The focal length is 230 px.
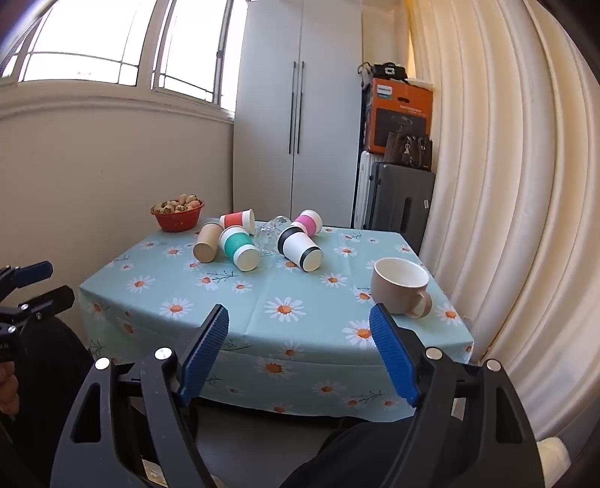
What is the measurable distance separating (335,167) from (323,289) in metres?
1.498

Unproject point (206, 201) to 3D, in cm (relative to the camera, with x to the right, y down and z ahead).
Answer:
(-63.7, -33.9, 150.4)

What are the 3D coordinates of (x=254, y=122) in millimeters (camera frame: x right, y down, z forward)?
(-338, -1015, 1626)

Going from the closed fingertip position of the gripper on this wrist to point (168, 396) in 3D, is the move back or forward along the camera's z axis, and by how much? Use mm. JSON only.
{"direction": "back", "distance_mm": 80}

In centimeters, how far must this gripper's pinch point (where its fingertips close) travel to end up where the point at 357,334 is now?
22.9

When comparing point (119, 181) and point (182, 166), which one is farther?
point (182, 166)

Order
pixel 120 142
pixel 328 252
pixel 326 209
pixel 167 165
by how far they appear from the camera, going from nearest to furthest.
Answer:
pixel 328 252 < pixel 120 142 < pixel 167 165 < pixel 326 209

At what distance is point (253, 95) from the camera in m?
1.528

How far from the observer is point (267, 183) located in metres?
1.828

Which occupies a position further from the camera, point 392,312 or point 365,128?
point 365,128

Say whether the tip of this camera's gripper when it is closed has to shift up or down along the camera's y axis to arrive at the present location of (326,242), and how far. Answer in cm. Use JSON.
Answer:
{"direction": "up", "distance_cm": 5.5}

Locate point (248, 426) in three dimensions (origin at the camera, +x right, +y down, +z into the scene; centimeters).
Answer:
(-13.5, 49.3, 49.2)

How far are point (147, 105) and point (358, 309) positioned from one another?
43.83 inches

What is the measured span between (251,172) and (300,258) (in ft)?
5.029

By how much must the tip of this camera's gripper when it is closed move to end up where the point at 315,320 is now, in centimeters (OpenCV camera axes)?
(2.8, 7.4, 21.8)

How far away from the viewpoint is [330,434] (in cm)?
47.9

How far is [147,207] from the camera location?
904 mm

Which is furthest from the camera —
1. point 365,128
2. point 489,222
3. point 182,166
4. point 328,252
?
point 365,128

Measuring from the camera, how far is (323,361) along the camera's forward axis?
12.04 inches

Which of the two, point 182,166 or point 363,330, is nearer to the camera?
point 363,330

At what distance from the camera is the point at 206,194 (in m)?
1.495

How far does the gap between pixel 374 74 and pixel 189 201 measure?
4.691 feet

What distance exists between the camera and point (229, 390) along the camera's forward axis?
14.80 inches

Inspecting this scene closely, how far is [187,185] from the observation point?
123.7cm

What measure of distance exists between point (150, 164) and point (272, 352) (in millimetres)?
1016

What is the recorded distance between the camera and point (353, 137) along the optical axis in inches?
62.88

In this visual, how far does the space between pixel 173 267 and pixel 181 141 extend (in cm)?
95.5
